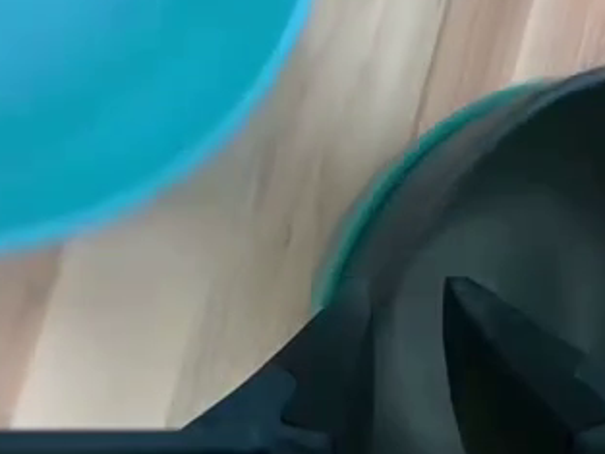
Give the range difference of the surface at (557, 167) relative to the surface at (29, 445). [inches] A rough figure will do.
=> ~6 inches
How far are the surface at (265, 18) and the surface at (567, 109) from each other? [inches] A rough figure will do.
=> ~4 inches
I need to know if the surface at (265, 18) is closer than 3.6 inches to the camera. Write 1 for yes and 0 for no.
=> 0
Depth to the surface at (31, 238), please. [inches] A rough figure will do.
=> ~5 inches
